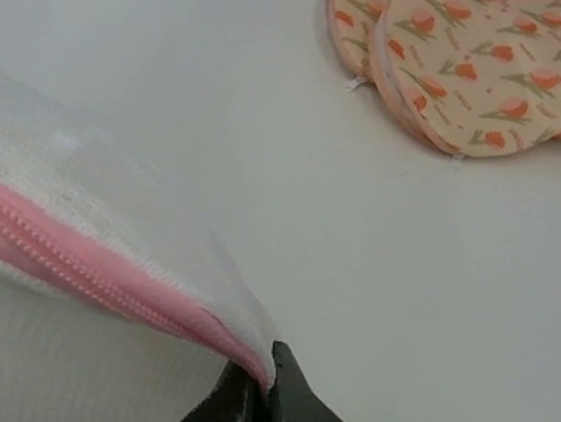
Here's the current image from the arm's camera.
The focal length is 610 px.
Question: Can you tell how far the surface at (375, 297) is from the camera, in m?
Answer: around 0.403 m

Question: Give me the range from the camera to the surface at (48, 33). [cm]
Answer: around 50.2 cm

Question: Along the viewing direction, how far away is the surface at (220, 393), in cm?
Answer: around 10.8 cm

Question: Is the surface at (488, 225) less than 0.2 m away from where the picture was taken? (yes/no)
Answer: no

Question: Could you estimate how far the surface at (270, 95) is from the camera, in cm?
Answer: around 52.0 cm

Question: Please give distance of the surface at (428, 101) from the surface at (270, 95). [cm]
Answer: around 13.0 cm

